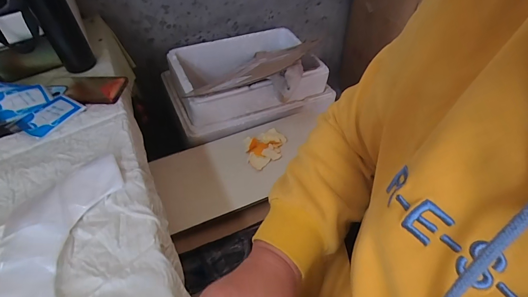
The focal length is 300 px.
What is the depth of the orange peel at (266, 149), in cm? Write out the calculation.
Opposite edges: (246, 152), (286, 138)
Actual size ≈ 11.0 cm
Size in the image = sqrt((286 - 246)^2 + (152 - 138)^2) = 42 px
Depth = focal length * actual size / size in the image = 300 * 11.0 / 42 = 78.6 cm
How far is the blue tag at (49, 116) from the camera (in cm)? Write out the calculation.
Opposite edges: (13, 126), (85, 106)
Actual size ≈ 13.1 cm
Size in the image = sqrt((85 - 13)^2 + (126 - 106)^2) = 75 px
Depth = focal length * actual size / size in the image = 300 * 13.1 / 75 = 52.4 cm
